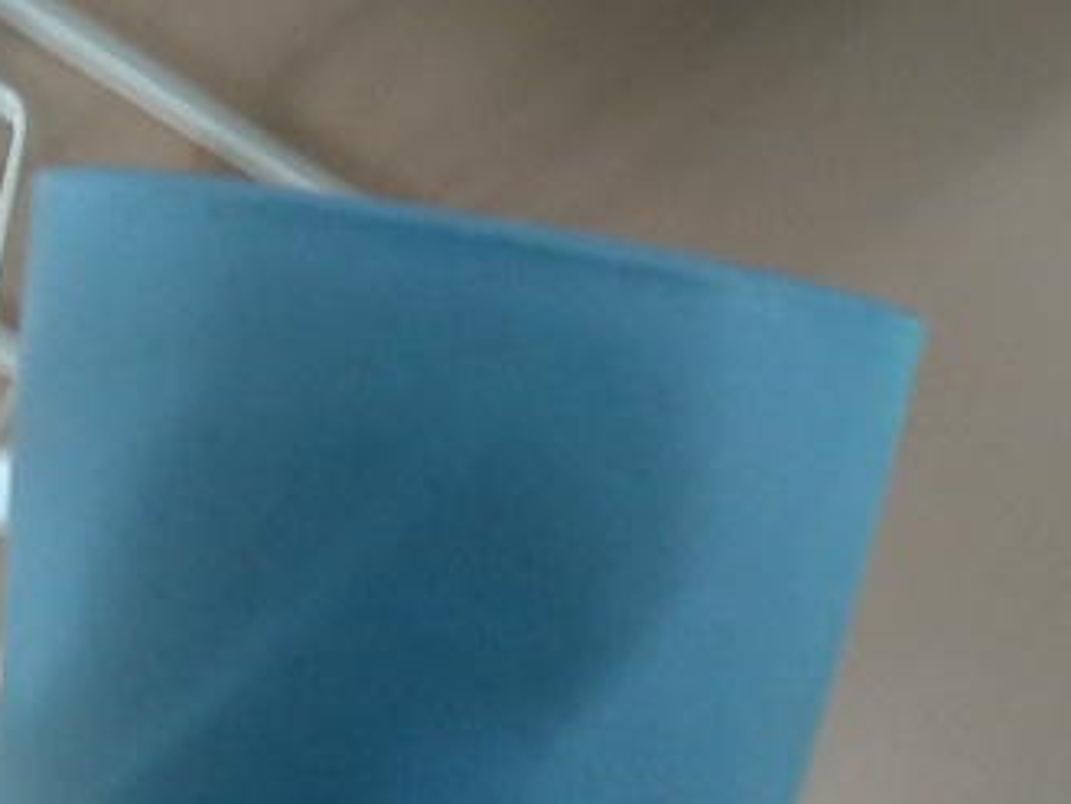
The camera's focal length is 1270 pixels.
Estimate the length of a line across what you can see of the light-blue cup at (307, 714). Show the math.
Physical span ≈ 9.7 cm
Opposite edges: (0, 690), (808, 753)
Span in pixels = sqrt((808 - 0)^2 + (753 - 690)^2) = 810 px
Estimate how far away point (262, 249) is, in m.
0.124
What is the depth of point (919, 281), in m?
0.437
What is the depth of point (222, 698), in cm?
13.5
